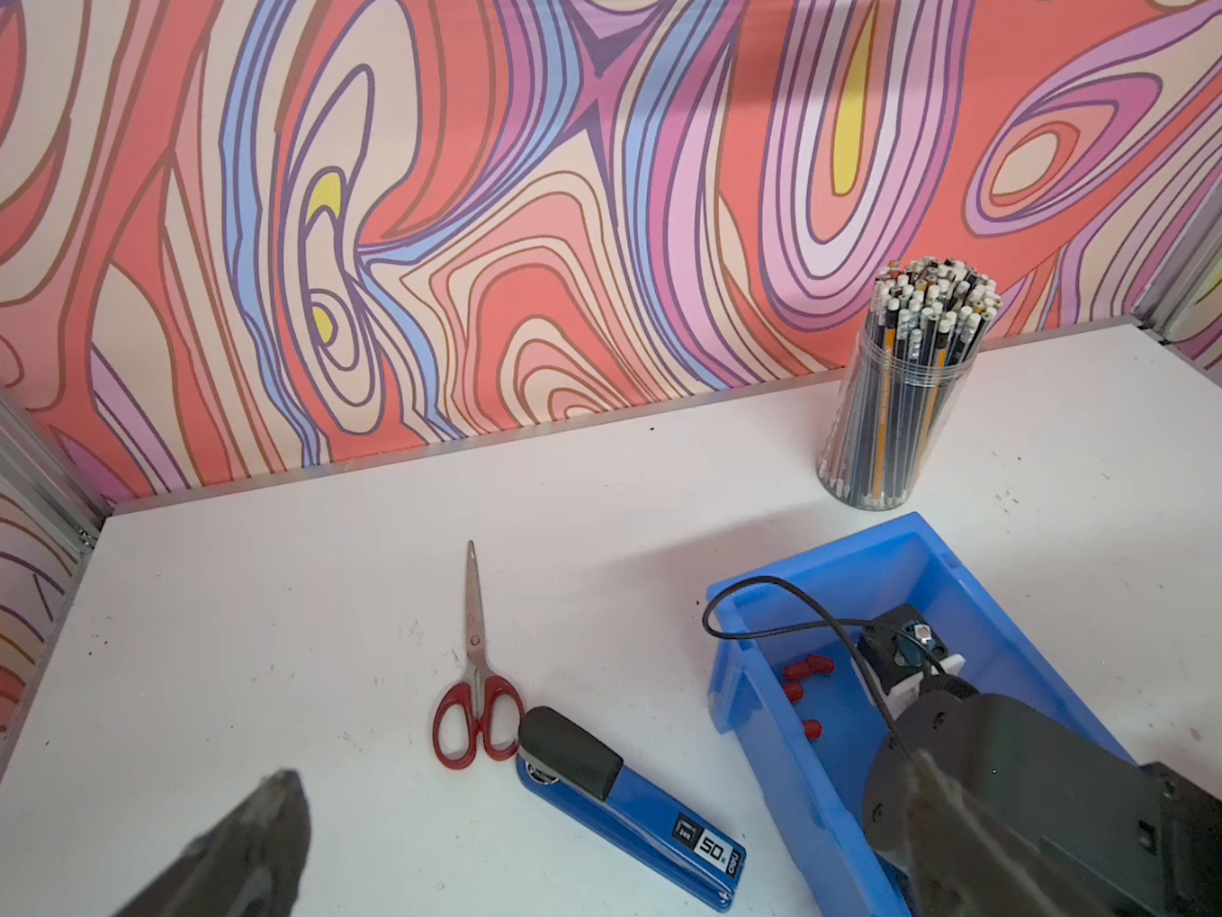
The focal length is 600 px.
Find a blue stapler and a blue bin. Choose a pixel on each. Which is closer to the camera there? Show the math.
Blue stapler: at (573, 770), depth: about 34.7 cm
Blue bin: at (892, 564), depth: about 39.8 cm
Compare the depths: 34.7 < 39.8
Answer: blue stapler
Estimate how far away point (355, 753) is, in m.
0.41
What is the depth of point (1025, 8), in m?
0.49
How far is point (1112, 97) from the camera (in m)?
0.55
